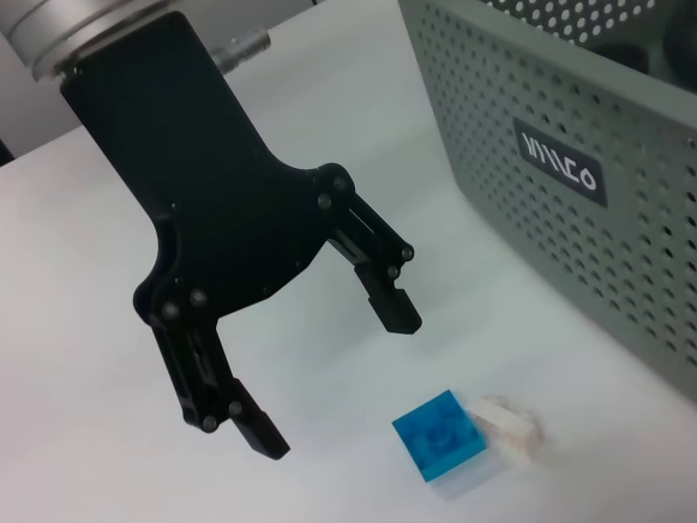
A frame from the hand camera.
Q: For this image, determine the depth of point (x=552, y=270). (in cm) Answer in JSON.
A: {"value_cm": 35.5}
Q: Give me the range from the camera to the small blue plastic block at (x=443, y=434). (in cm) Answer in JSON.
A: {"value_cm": 32.3}
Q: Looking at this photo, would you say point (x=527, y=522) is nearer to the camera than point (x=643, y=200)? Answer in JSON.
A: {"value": false}
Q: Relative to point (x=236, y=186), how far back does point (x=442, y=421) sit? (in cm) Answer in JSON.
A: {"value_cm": 9.3}
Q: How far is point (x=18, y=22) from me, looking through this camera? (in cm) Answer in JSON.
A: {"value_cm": 21.4}
